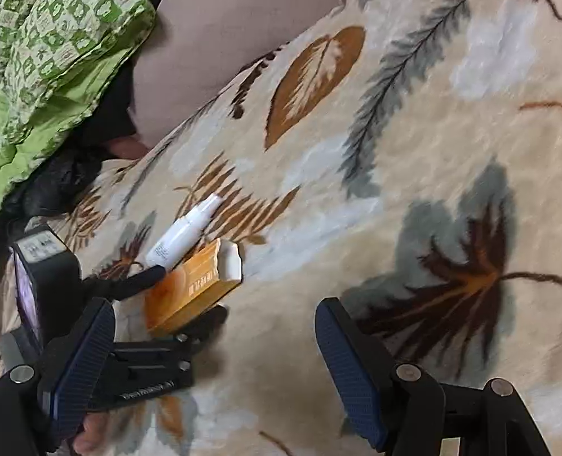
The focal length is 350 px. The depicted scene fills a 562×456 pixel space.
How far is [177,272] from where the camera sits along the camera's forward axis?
29.6 centimetres

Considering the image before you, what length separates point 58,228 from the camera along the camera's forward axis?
602 millimetres

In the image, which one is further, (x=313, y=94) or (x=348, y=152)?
(x=313, y=94)

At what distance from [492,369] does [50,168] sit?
27.52 inches

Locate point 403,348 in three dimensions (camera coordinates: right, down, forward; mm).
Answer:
(72, 68, 181)

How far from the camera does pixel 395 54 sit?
283 mm

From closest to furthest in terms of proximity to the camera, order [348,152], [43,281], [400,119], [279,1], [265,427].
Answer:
[43,281] < [265,427] < [400,119] < [348,152] < [279,1]

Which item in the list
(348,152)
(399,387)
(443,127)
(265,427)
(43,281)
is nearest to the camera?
(399,387)

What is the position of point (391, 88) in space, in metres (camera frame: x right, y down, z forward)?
(0.099, -0.116, 0.271)

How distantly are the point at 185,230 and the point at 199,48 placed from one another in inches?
11.81

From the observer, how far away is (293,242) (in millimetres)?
268

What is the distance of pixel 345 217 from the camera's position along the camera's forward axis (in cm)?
24.8

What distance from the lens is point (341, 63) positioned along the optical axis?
1.074 ft

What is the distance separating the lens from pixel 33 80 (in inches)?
17.07

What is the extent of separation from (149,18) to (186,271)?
0.38m

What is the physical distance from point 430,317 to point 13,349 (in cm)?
27.5

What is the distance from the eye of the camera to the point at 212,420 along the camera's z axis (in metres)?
0.23

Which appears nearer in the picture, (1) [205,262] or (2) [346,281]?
(2) [346,281]

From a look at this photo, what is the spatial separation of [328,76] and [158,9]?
30.7cm

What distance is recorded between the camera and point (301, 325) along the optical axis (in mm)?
230

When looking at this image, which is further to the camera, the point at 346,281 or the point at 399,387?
the point at 346,281

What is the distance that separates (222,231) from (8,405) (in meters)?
0.28

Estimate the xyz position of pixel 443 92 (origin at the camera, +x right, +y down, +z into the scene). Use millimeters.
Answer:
(130, -100, 232)
